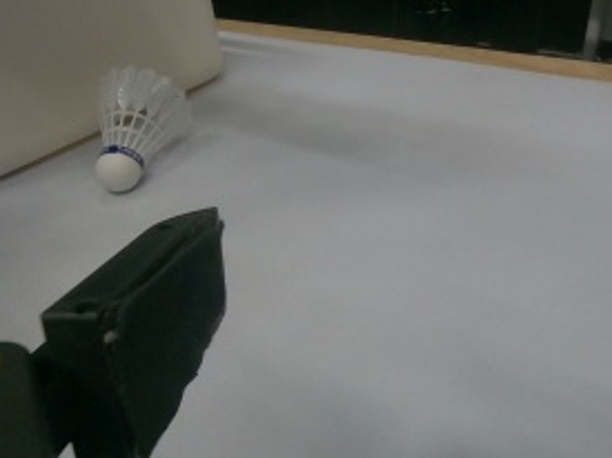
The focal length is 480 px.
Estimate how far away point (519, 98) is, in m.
0.379
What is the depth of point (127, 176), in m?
0.296
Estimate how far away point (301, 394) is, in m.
0.184
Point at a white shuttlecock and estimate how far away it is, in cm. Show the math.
Pixel: (143, 103)
Edge pixels: (141, 176), (148, 69)
Span in the image = sqrt((148 - 141)^2 + (176 - 69)^2) = 107 px
Actual span ≈ 7.3 cm
Depth = focal length * actual span / span in the image = 480 * 7.3 / 107 = 32.7 cm
